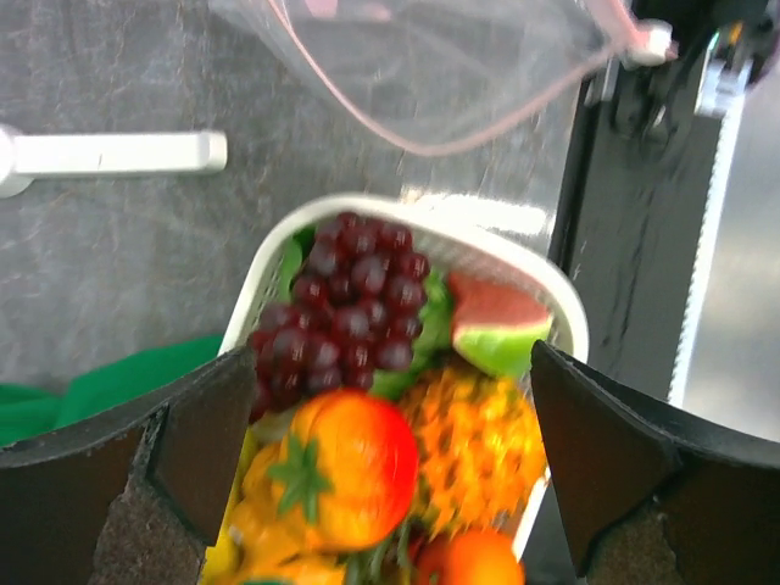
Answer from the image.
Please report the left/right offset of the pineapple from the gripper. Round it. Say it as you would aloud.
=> right by two inches
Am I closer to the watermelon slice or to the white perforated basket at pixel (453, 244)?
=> the watermelon slice
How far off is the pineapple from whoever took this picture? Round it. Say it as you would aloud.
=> eleven inches
